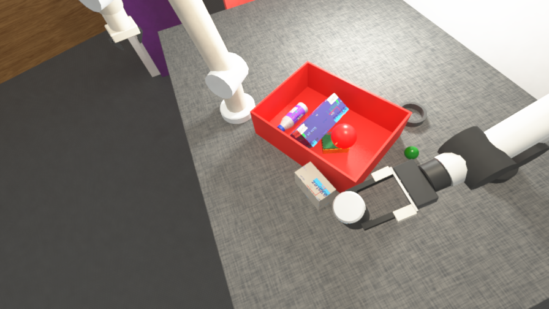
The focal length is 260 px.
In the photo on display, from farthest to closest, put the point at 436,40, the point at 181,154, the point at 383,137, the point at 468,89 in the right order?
the point at 181,154 > the point at 436,40 > the point at 468,89 > the point at 383,137

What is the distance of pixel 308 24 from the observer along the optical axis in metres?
1.271

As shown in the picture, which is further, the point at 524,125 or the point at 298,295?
the point at 298,295

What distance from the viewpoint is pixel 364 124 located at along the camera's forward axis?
93.0 centimetres

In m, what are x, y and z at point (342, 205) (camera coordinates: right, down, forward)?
(0.157, 0.118, 0.613)

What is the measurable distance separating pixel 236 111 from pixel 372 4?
91.9 cm

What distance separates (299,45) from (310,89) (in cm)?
28.6

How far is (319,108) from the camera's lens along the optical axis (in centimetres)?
85.6

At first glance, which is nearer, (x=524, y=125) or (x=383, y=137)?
(x=524, y=125)

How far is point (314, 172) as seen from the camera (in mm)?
773

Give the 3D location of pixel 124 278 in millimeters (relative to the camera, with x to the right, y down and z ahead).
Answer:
(-912, 752, 1597)

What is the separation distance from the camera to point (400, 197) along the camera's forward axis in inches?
30.80

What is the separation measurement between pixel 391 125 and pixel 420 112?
14.3 cm

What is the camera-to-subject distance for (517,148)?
21.58 inches

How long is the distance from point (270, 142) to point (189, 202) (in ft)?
3.699

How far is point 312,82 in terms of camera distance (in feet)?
3.330

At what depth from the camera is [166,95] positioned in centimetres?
239.9
